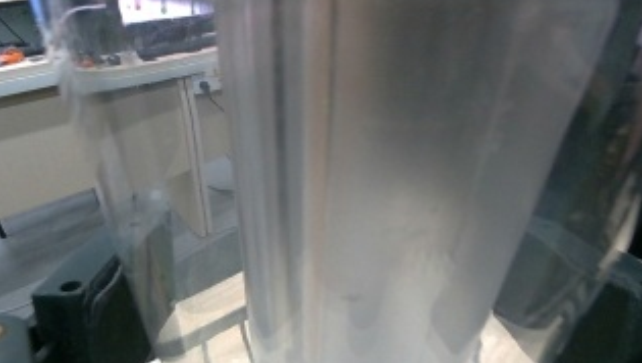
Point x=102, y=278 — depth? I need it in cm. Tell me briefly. Its depth is about 7.0 centimeters.
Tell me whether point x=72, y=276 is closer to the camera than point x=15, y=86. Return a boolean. True
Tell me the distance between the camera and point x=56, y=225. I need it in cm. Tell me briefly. Looks like 186.2 centimeters.
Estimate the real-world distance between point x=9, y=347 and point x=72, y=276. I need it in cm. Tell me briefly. Roughly 1.4 centimeters in a straight line.
